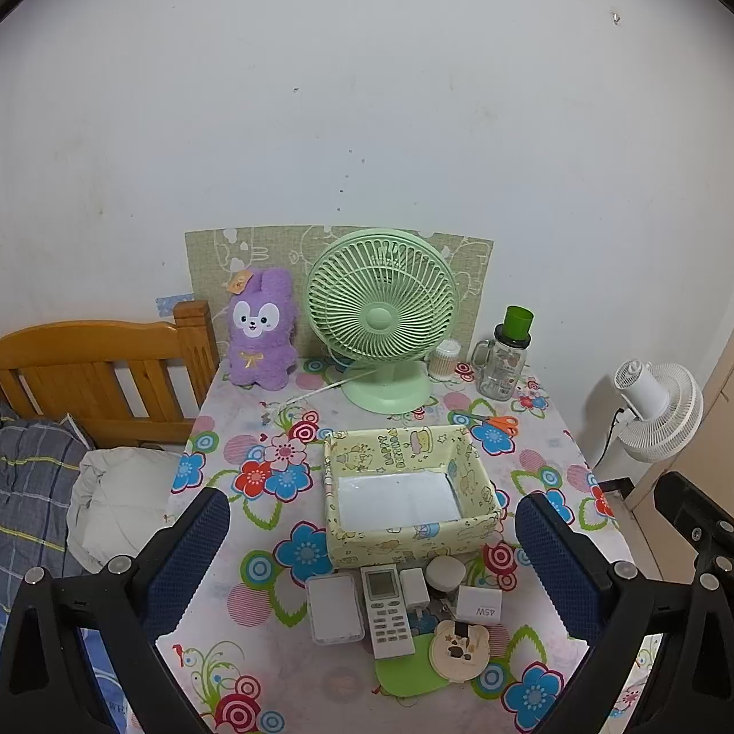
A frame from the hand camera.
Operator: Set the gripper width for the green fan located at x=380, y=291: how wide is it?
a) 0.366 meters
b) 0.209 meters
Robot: b)
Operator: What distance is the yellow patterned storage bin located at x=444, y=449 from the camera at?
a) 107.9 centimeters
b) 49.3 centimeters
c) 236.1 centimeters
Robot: b)
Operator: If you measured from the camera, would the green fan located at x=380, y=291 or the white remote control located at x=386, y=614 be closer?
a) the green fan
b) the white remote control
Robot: b)
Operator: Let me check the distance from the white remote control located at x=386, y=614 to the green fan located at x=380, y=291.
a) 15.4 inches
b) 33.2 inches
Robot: a)
